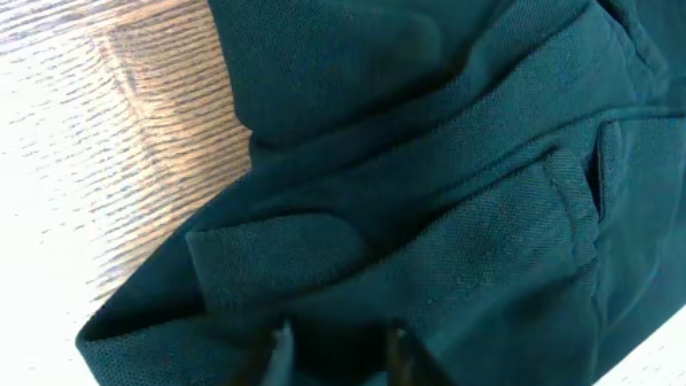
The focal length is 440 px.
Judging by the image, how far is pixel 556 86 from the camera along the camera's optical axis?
5.02 inches

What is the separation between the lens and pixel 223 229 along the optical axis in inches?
4.22

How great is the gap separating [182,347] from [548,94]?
0.121 metres

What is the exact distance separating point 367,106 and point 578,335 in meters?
0.102

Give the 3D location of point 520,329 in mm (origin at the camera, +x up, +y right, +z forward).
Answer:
(-42, 55, 136)

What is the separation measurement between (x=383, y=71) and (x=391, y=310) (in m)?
0.064

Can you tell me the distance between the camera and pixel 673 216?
0.545ft

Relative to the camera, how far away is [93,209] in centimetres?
11.7

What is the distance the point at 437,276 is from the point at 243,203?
54mm

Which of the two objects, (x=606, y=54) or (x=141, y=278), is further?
(x=606, y=54)

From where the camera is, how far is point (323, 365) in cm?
11.1

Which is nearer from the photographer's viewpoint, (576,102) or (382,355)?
(382,355)

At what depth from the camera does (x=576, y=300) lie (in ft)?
0.459

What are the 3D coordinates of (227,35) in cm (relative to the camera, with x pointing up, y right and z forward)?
(3.9, -2.9, 10.7)

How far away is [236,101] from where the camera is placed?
0.112m

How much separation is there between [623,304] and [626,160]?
0.055m

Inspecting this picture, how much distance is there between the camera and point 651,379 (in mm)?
228

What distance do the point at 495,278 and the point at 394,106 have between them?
0.055 metres

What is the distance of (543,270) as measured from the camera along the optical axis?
0.129 m

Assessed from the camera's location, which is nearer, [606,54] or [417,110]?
[417,110]

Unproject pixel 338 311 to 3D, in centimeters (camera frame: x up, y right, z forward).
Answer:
(-3.0, -0.1, 10.9)
